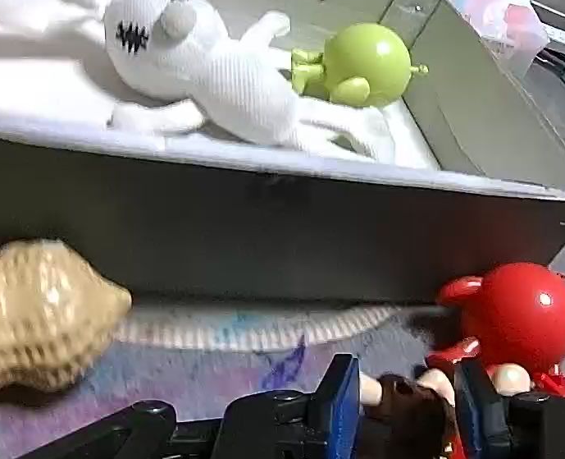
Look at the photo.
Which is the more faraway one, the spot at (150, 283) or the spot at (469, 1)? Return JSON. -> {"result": "spot at (469, 1)"}
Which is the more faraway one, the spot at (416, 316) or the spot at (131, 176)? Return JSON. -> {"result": "spot at (416, 316)"}
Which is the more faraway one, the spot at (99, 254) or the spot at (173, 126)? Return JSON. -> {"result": "spot at (173, 126)"}
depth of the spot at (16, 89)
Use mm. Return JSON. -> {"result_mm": 261}
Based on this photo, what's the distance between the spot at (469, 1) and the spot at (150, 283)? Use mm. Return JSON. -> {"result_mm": 343}
